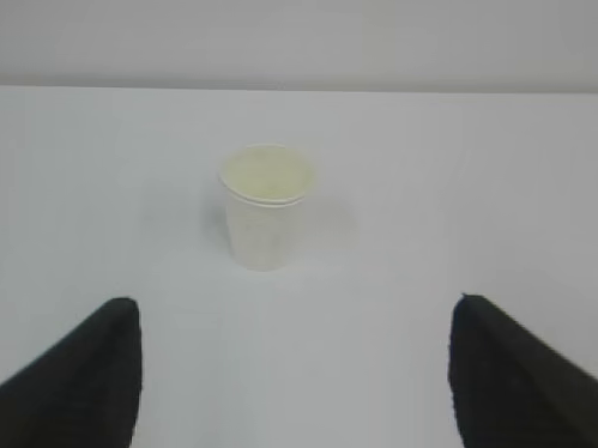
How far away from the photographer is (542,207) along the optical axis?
0.59 meters

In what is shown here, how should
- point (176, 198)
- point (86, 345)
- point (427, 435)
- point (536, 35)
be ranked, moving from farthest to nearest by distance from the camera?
point (536, 35) → point (176, 198) → point (427, 435) → point (86, 345)

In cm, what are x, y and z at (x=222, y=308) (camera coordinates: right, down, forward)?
(-6.0, 6.5, 46.2)

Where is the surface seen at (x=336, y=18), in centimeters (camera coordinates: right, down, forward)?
(4.2, -23.0, 64.9)

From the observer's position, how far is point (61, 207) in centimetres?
51.6

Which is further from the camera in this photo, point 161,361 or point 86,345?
point 161,361

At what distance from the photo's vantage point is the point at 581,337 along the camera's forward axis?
1.577 feet

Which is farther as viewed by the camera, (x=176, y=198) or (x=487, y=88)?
(x=487, y=88)

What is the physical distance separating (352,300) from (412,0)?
0.36 metres

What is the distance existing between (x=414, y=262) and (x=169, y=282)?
8.23 inches

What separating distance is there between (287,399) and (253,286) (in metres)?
0.10

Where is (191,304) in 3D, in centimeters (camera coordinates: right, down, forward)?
(-8.4, 6.2, 46.0)

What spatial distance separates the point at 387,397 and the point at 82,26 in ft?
1.61

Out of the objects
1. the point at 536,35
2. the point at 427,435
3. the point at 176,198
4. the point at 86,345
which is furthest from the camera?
the point at 536,35

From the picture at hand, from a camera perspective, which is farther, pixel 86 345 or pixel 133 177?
pixel 133 177

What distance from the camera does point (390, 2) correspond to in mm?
642

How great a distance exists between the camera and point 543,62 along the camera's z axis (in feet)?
2.37

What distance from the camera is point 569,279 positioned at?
0.53 meters

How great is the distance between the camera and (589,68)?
737mm

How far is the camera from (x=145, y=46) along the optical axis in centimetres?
65.2

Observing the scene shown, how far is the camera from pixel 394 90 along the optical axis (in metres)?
0.73

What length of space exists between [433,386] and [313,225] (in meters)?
0.17

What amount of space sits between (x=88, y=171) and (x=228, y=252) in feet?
0.54
